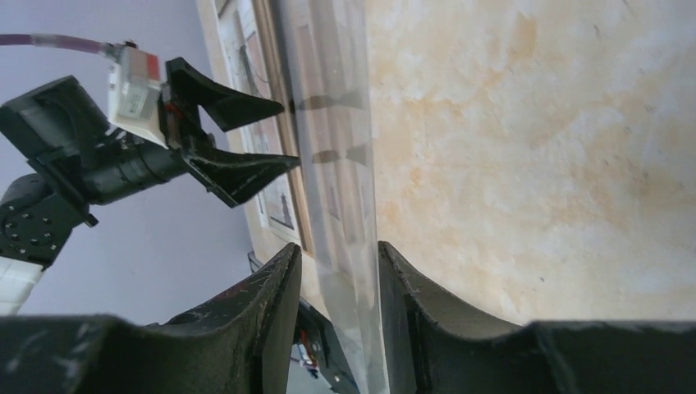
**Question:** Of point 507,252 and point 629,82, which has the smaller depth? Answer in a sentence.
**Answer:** Pretty sure it's point 629,82.

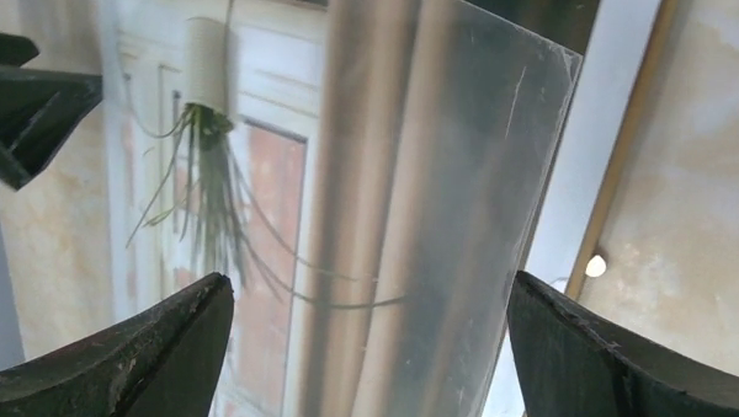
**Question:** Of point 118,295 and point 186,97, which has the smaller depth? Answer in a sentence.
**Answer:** Pretty sure it's point 186,97.

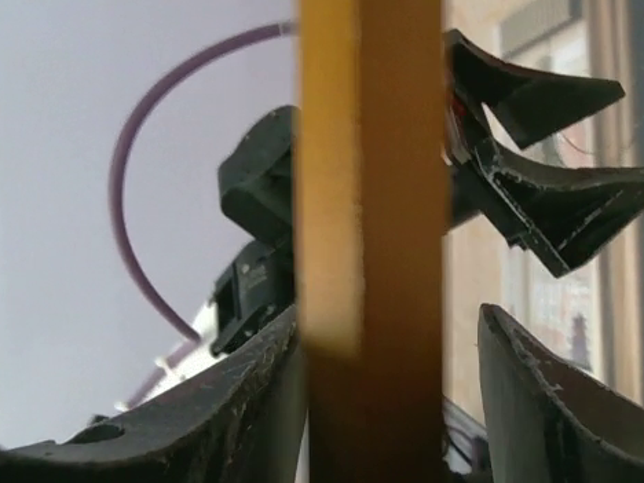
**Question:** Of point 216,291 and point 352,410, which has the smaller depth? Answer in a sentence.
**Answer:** Pretty sure it's point 352,410.

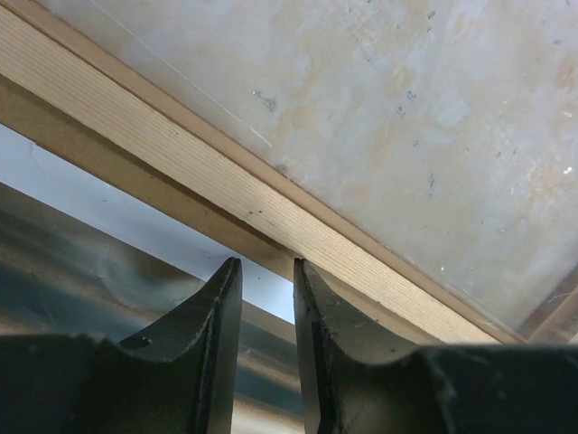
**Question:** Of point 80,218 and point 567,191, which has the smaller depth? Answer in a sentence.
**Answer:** Pretty sure it's point 80,218.

